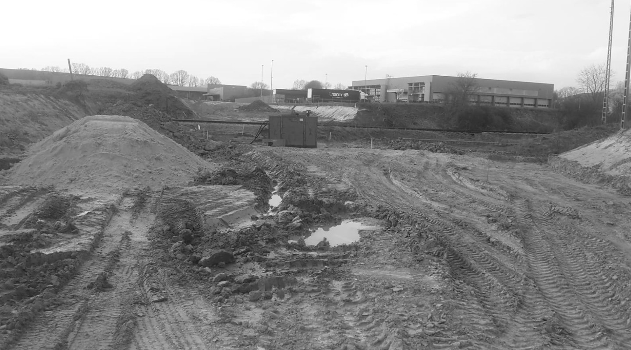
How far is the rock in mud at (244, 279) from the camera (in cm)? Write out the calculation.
Endpoints: (234, 280), (256, 277)
Physical span ~ 32.0 cm
Span in the image = sqrt((256 - 234)**2 + (280 - 277)**2) = 22 px
Focal length ~ 490 px
Distance from the camera = focal length * physical span / span in the image = 490 * 32.0 / 22 = 712.7 cm
